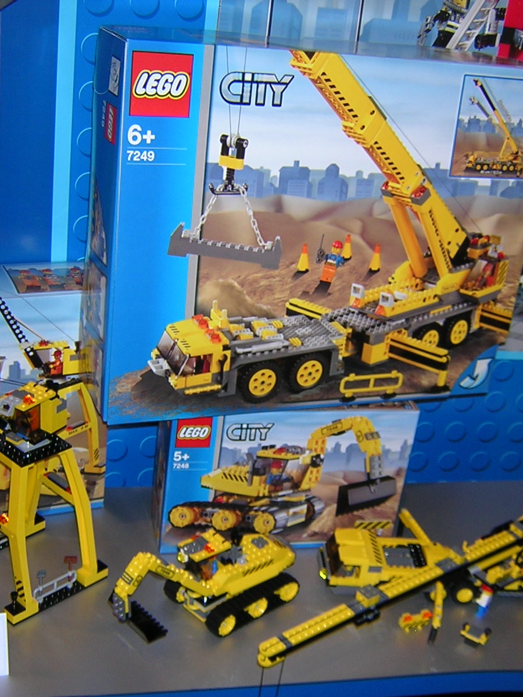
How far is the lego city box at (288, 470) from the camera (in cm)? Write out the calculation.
Edge pixels: (163, 485), (406, 473)
True size: about 29.4 cm
Size in the image = sqrt((406 - 163)^2 + (485 - 473)^2) = 243 px
Focal length: about 970 px
Distance = focal length * true size / size in the image = 970 * 29.4 / 243 = 117.4 cm
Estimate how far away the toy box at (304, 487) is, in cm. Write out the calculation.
Edge pixels: (163, 484), (405, 472)
True size: about 29.4 cm
Size in the image = sqrt((405 - 163)^2 + (484 - 472)^2) = 242 px
Distance = focal length * true size / size in the image = 970 * 29.4 / 242 = 117.8 cm
